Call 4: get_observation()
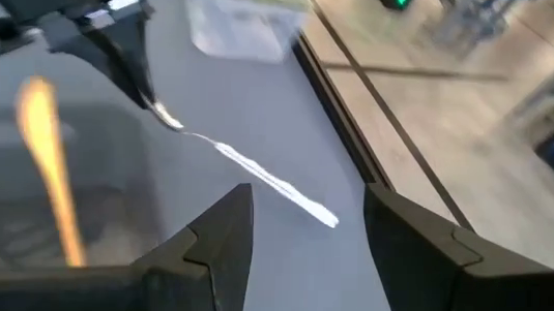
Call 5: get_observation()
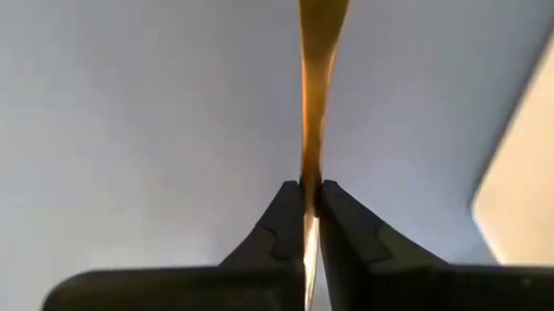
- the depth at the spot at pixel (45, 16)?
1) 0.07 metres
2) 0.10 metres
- 2)
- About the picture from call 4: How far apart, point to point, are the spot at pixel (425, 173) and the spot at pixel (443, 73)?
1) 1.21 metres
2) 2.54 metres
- 1)
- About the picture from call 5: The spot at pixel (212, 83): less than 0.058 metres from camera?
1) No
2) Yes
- 1)
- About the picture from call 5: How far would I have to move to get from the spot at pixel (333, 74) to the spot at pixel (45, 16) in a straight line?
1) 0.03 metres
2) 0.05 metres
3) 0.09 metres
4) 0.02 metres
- 3)
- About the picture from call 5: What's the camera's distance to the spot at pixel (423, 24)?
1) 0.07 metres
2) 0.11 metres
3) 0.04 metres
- 2)
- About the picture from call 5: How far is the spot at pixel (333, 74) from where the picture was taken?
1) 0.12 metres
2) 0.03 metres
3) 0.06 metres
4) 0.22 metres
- 1)
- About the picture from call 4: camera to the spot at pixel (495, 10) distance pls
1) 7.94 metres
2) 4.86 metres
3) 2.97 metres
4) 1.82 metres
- 3)
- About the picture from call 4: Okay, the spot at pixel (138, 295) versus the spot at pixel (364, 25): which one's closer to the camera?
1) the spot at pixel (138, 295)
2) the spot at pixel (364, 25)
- 1)
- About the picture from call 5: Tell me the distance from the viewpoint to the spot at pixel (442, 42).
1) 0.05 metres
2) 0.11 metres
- 2)
